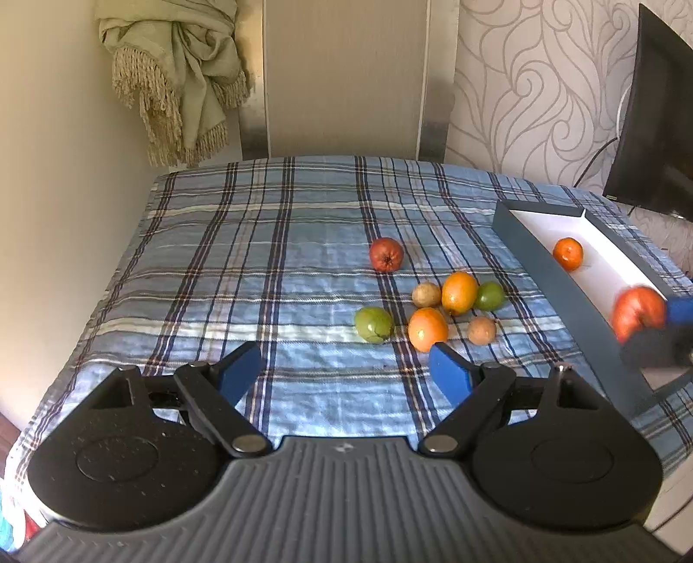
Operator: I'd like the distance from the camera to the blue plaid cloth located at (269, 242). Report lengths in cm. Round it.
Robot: Around 35 cm.
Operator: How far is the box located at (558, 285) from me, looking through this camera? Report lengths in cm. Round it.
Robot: Around 26 cm.
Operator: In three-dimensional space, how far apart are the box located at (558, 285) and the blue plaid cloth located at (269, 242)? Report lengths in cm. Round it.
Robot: Around 31 cm.
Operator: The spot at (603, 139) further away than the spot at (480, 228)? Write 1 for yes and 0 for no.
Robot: 1
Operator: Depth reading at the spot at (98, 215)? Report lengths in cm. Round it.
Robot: Around 37 cm.
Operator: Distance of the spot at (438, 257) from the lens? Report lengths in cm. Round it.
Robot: Around 34 cm.
